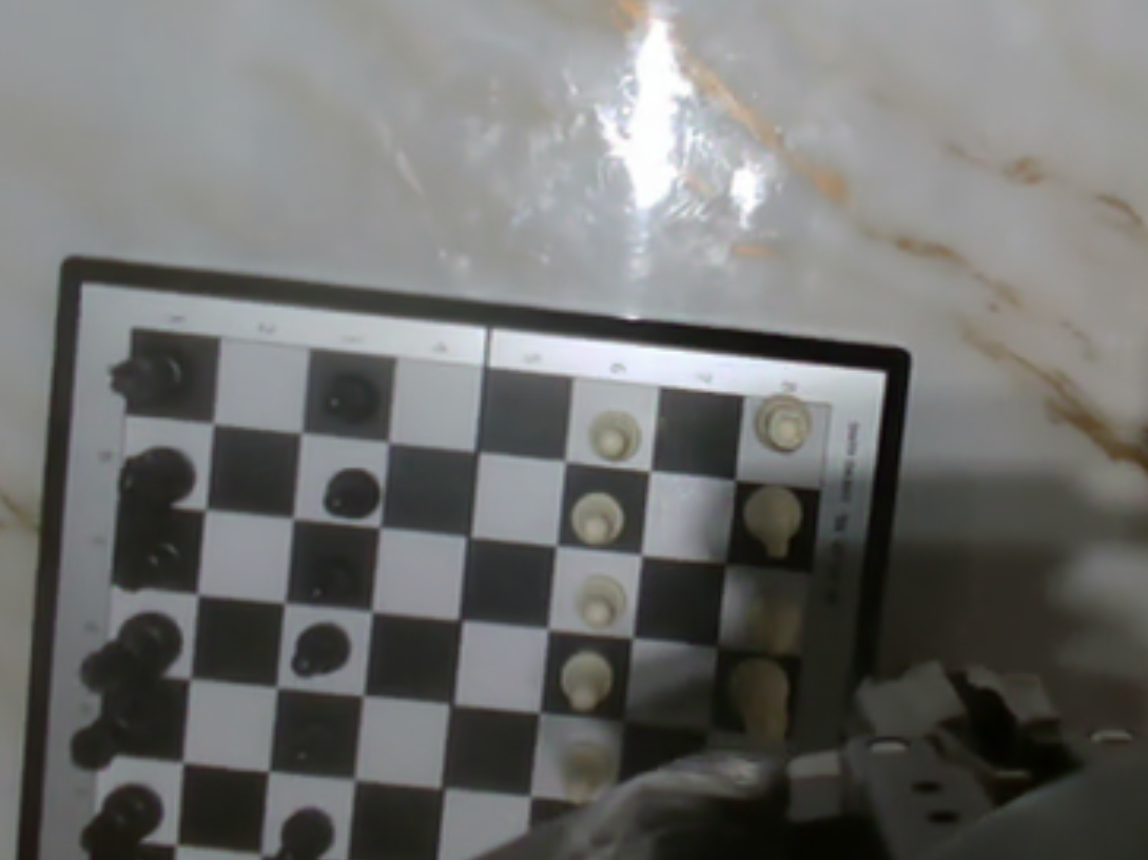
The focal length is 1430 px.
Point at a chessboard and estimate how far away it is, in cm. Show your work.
Location: (469, 539)
Opposite edges: (40, 602), (862, 675)
Size in the image = sqrt((862 - 40)^2 + (675 - 602)^2) = 825 px
Physical size ≈ 21.5 cm
Distance from the camera = focal length * physical size / size in the image = 1430 * 21.5 / 825 = 37.3 cm
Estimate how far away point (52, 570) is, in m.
0.372
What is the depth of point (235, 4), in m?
0.378
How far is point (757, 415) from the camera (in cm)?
37.1
